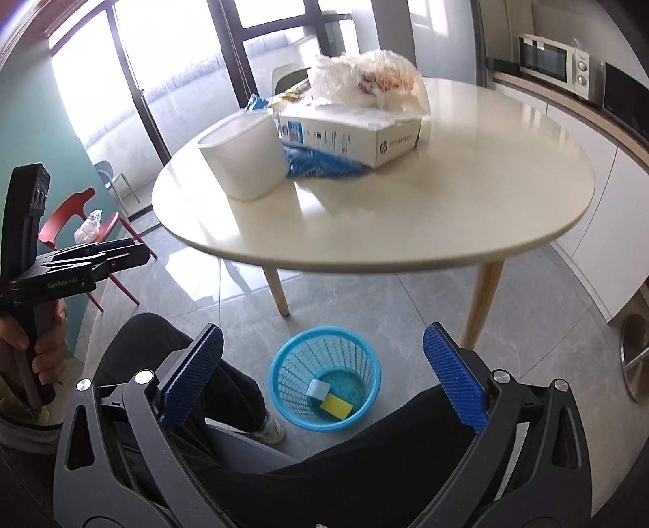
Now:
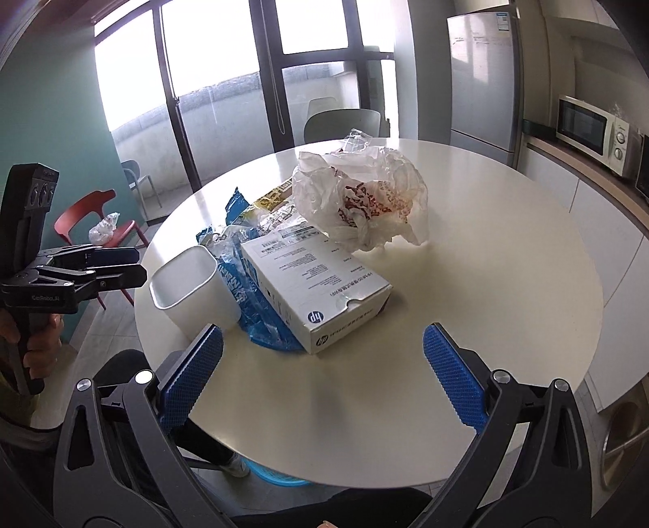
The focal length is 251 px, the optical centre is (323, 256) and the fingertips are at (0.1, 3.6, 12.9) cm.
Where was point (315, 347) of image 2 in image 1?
[379, 155]
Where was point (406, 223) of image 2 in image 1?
[412, 95]
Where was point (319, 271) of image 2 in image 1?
[360, 113]
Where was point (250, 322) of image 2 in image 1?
[301, 170]
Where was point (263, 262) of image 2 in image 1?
[307, 113]
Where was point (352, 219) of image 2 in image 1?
[371, 90]
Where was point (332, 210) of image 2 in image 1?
[353, 84]
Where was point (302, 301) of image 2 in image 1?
[357, 122]
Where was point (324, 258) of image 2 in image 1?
[359, 110]
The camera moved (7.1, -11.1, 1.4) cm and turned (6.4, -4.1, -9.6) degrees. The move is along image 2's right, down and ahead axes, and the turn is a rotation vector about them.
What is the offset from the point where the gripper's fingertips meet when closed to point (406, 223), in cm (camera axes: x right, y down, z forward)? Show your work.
In image 1: (412, 95)
Lens distortion: too large to triangulate
Estimated depth ~ 23.8 cm
Right of the camera ~ 8.3 cm
Down from the camera ~ -3.3 cm
Offset = (right, down, depth) - fingertips = (8.3, -3.3, 23.8) - (0.1, 3.6, 12.9) = (8.2, -6.9, 10.9) cm
Between the fingers? no
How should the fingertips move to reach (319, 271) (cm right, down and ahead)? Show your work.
In image 1: (360, 113)
Lens distortion: too large to triangulate
Estimated depth ~ 19.7 cm
Right of the camera = (x - centre x) * depth / focal length = (319 - 323) * 19.7 / 251 = -0.3 cm
Down from the camera = (y - centre y) * depth / focal length = (271 - 256) * 19.7 / 251 = 1.2 cm
Offset = (right, down, depth) - fingertips = (-0.3, 1.2, 19.7) - (0.1, 3.6, 12.9) = (-0.4, -2.4, 6.8) cm
Between the fingers? no
